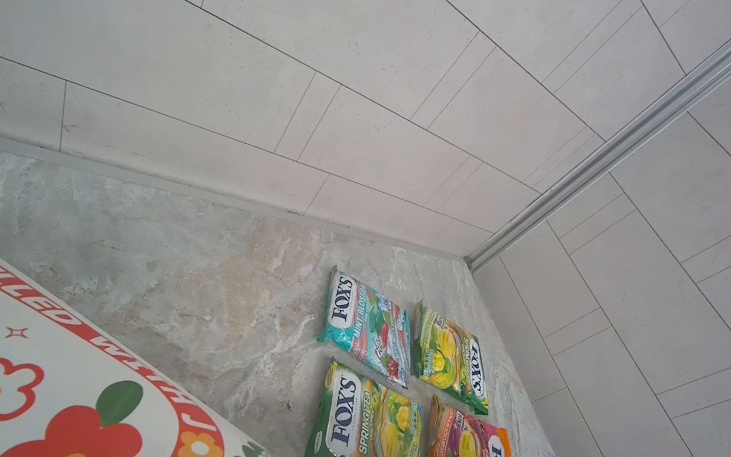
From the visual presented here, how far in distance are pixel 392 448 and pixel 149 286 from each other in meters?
0.331

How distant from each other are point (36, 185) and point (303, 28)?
1.037 feet

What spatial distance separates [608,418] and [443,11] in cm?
67.4

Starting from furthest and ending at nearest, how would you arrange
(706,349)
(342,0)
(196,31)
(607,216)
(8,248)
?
(607,216)
(706,349)
(342,0)
(196,31)
(8,248)

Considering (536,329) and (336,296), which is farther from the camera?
(536,329)

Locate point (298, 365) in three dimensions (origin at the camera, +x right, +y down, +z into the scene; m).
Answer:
(-0.083, 0.157, 0.442)

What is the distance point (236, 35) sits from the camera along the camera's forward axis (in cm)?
42.6

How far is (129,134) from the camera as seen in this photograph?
18.09 inches

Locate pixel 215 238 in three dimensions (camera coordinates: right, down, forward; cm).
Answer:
(-19.2, 1.5, 48.2)

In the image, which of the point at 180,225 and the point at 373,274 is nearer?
the point at 180,225

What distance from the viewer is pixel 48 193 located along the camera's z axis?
0.387 m

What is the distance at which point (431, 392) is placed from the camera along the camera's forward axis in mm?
561

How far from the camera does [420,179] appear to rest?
0.682m

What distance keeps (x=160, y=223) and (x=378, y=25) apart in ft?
1.077

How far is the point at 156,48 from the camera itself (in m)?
0.408

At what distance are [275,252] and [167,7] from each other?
0.904 ft

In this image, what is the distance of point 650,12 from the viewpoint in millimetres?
581

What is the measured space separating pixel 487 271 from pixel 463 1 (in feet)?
1.839

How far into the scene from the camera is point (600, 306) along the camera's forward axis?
71.3 centimetres

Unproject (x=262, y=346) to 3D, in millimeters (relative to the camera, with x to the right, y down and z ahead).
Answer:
(-121, 131, 428)

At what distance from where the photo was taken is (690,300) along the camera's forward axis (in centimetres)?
62.3

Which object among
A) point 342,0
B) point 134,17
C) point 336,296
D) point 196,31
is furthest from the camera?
point 336,296

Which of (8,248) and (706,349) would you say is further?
(706,349)
